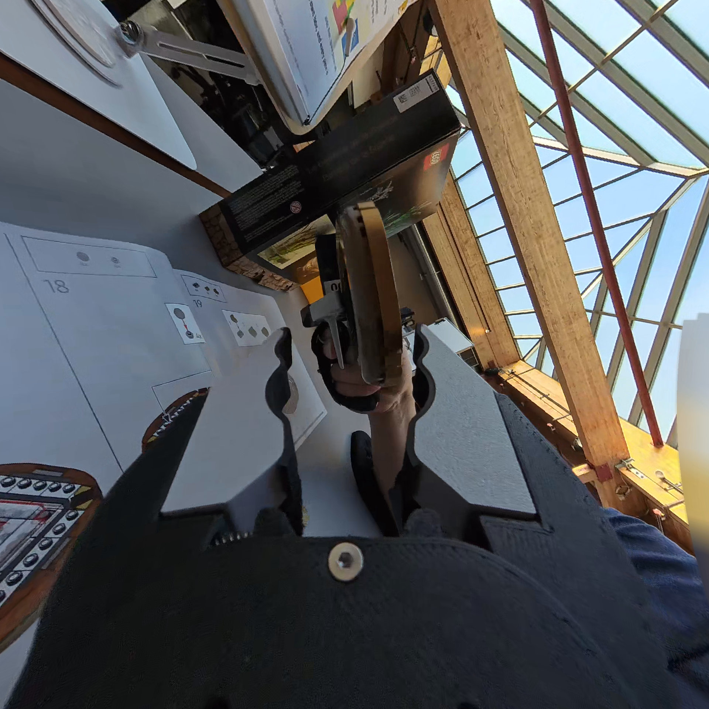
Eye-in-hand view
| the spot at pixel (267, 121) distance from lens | 216.4 centimeters |
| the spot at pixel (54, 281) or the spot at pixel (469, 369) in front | the spot at pixel (469, 369) |
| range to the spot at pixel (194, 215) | 29.7 centimeters |
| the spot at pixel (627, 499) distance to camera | 484.9 centimeters |
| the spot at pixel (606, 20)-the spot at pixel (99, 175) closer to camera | the spot at pixel (99, 175) |
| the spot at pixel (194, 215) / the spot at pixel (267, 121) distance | 247.7 centimeters |
